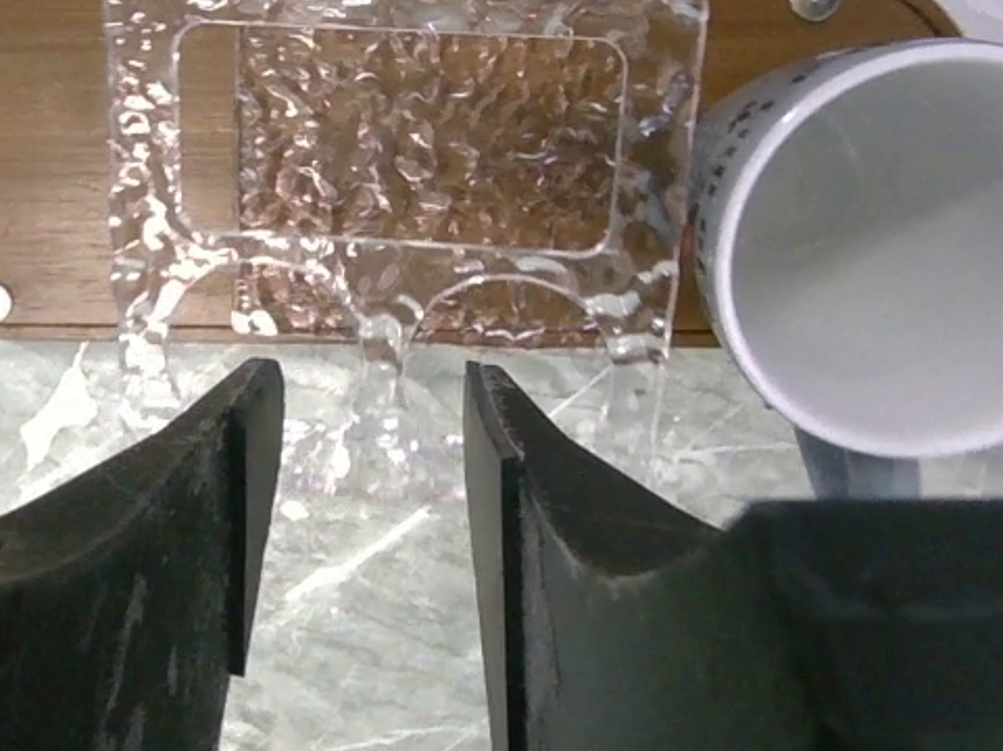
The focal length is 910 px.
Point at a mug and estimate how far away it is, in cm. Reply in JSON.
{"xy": [926, 197], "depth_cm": 19.2}
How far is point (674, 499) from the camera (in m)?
0.280
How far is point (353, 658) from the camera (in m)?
0.303
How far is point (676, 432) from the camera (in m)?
0.274
